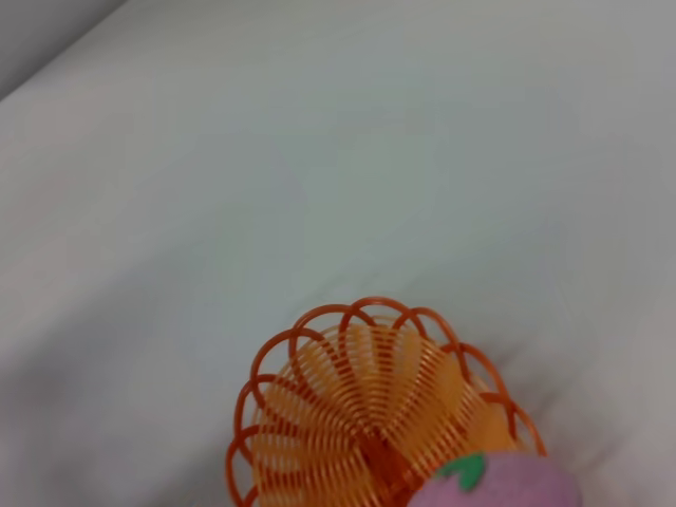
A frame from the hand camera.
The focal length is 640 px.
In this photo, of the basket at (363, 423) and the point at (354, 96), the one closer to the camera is the basket at (363, 423).
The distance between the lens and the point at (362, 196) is 39.3 cm.
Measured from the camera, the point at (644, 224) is 32.2 cm away.
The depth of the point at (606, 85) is 37.5 cm.
